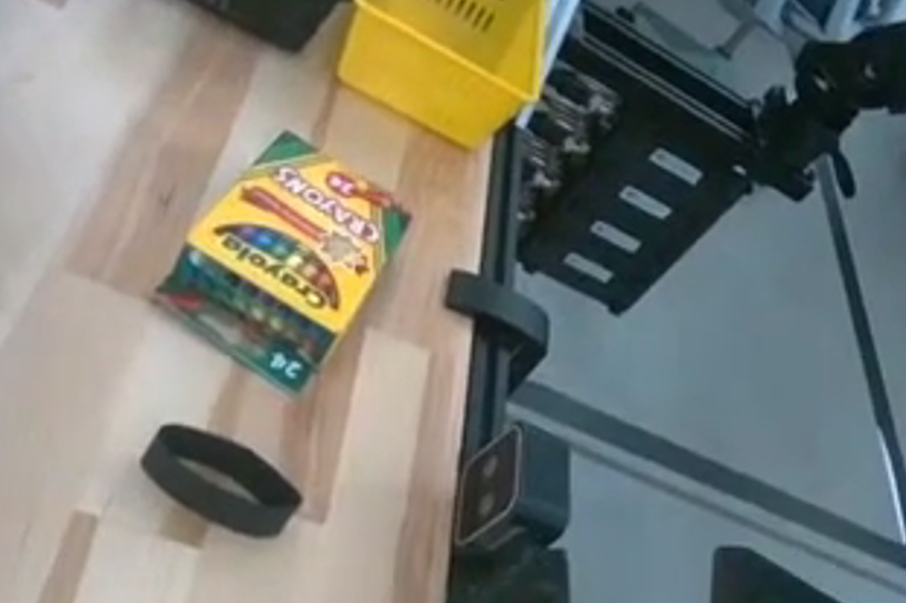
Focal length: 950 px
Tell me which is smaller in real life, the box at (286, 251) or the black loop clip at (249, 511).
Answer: The black loop clip
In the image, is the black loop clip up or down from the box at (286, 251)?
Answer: Down
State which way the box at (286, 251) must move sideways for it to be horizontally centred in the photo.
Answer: Right
